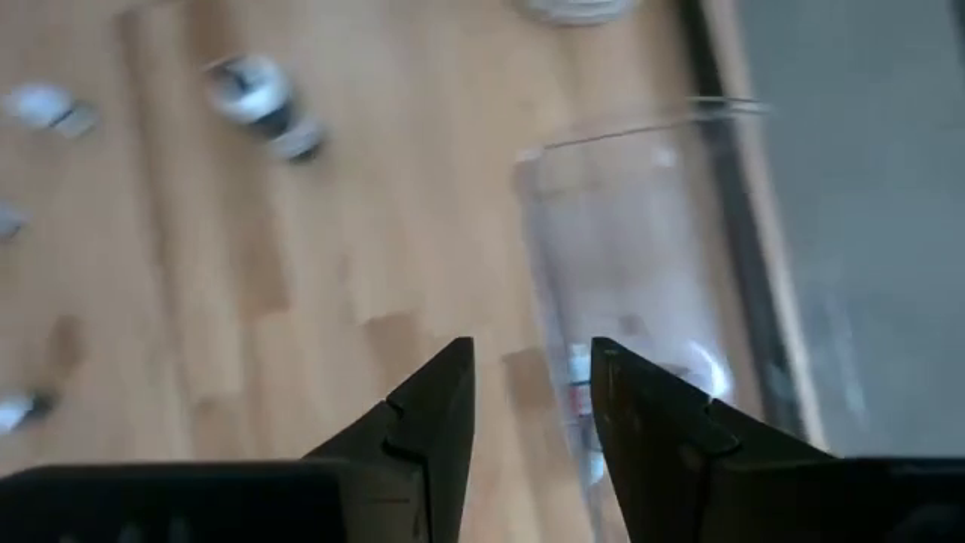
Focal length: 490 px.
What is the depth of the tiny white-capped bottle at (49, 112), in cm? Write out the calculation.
True size ≈ 2.7 cm
Edges: (46, 127), (56, 87)
Size in the image = sqrt((56 - 46)^2 + (127 - 87)^2) = 41 px
Distance from the camera = focal length * true size / size in the image = 490 * 2.7 / 41 = 32.3 cm
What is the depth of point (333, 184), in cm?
34.8
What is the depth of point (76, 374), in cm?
32.8
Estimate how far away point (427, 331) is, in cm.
34.8
